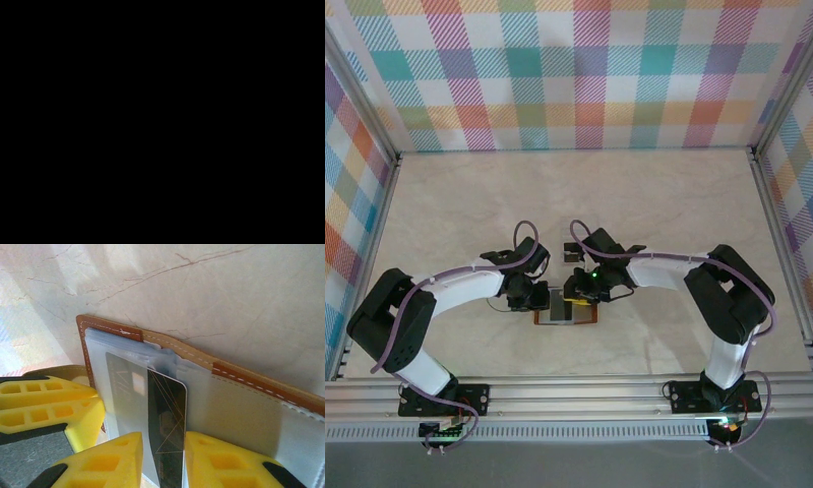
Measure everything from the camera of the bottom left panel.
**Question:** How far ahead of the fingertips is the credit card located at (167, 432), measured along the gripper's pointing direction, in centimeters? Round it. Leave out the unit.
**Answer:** 1

